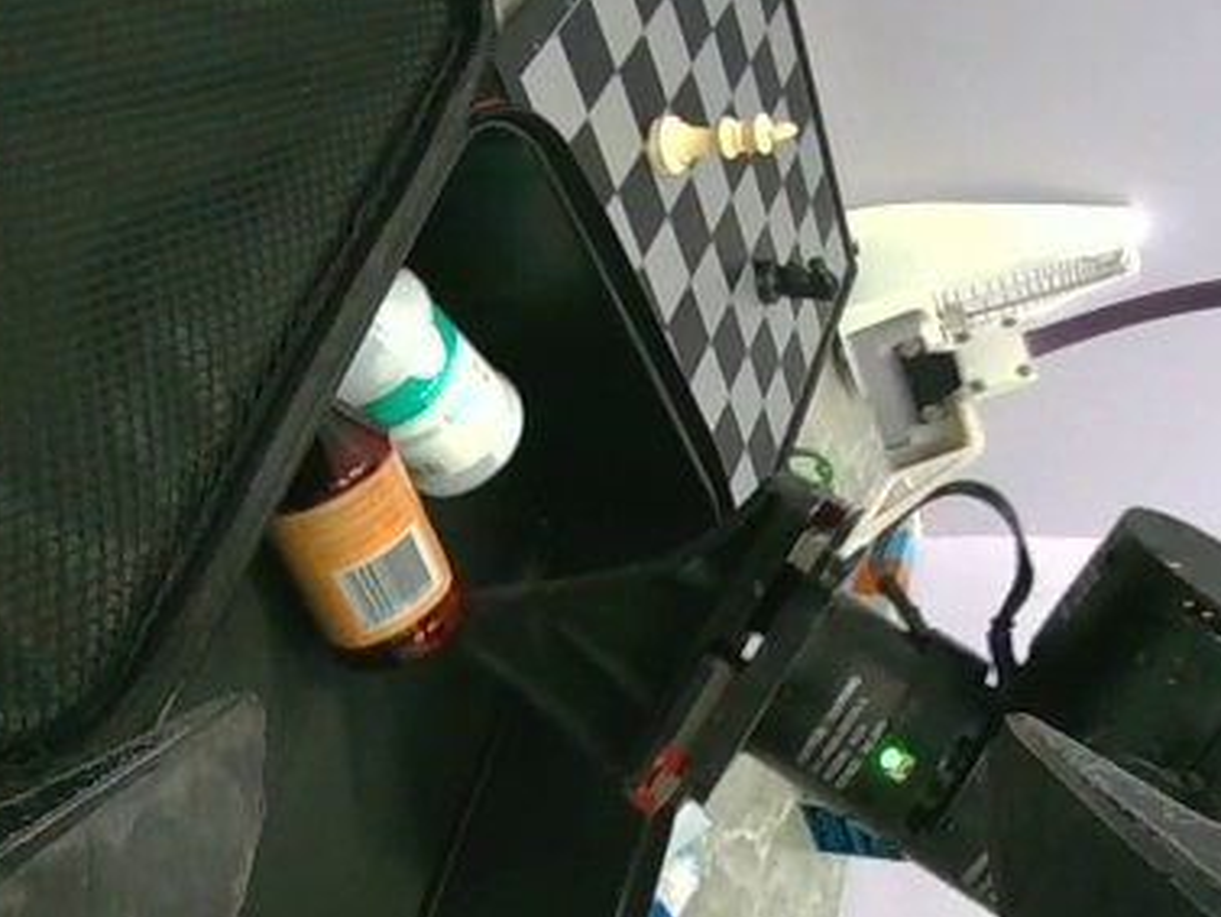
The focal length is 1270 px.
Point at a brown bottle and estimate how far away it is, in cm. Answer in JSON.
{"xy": [357, 539], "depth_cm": 35.8}
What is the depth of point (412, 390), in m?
0.374
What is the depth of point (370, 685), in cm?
41.9
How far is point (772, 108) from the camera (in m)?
0.694
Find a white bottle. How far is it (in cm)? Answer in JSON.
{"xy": [422, 383], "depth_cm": 37.6}
